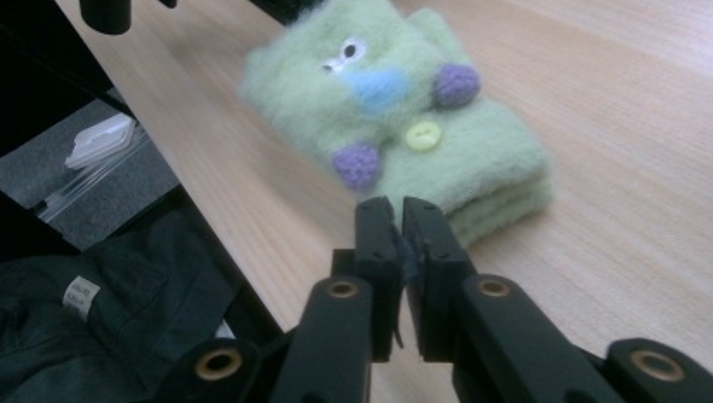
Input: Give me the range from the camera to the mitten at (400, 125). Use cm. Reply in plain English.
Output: Looking through the camera, the mitten at (400, 125) is about 12.8cm away.
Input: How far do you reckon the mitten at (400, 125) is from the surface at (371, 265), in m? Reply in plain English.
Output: Between the mitten at (400, 125) and the surface at (371, 265), the distance is 0.070m.
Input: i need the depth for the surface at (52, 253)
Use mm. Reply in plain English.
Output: The depth of the surface at (52, 253) is 396mm.
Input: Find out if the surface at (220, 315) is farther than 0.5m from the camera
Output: no
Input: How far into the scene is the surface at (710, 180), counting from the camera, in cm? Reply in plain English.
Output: In camera coordinates, the surface at (710, 180) has a depth of 12.8cm.
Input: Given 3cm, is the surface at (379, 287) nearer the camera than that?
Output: no
